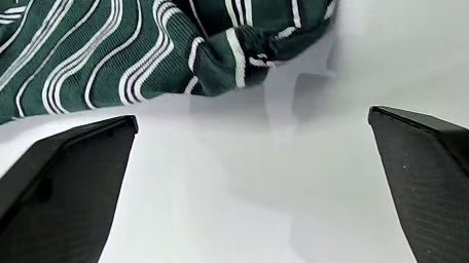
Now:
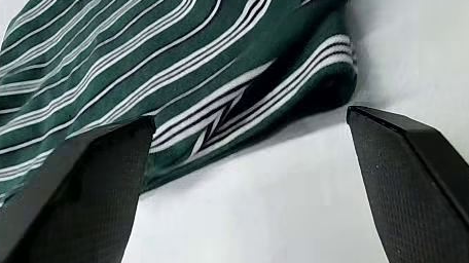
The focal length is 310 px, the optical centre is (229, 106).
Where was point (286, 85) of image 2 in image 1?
moved
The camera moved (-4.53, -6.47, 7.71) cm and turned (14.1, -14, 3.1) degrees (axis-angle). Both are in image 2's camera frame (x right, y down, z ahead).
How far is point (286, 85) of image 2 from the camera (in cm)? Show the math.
Match in image 1: it moved, so can't triangulate
Depth ≈ 12.7 cm
